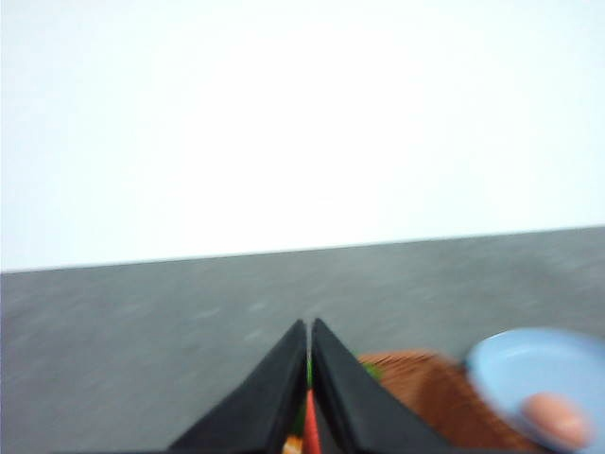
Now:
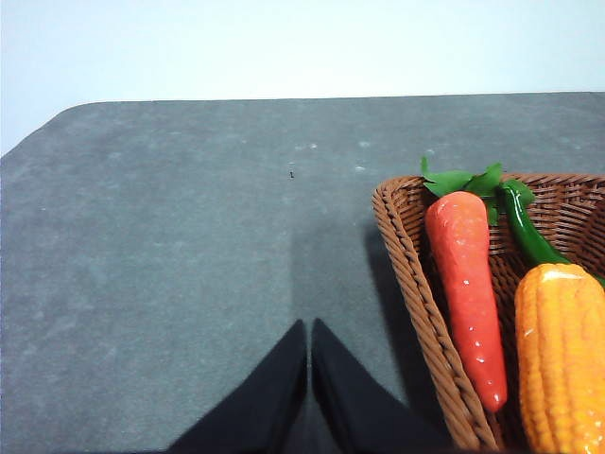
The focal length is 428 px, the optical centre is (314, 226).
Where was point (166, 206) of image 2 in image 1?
[70, 399]
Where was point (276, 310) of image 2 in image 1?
out of view
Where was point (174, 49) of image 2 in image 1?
[79, 225]
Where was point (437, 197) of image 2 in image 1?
hidden
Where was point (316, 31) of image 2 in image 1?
[211, 206]
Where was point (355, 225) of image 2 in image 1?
hidden
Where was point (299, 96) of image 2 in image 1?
[198, 256]
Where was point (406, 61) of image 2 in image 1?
[289, 225]
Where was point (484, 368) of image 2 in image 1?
out of view
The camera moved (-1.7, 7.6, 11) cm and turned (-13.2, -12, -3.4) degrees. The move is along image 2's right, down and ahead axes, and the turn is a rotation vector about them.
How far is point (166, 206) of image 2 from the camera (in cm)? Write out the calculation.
Same point in image 1: (70, 399)
Lens distortion: small
With the camera's turn undone = (70, 399) rotated by (13.2, 12, 3.4) degrees = (182, 272)
Disparity in y = 272 − 206 = 66 px
Pixels from centre = 272 − 226 = 46 px
Depth = (focal length × move down − pixels from centre × move ahead) / disparity = (428 × 7.6 − 46 × 11) / 66 = (3252.8 − 506) / 66 = 2746.8 / 66 = 41.6 cm
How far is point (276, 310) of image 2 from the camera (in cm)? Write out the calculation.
Same point in image 1: out of view, so can't triangulate
Depth by eye ≈ 30.0 cm
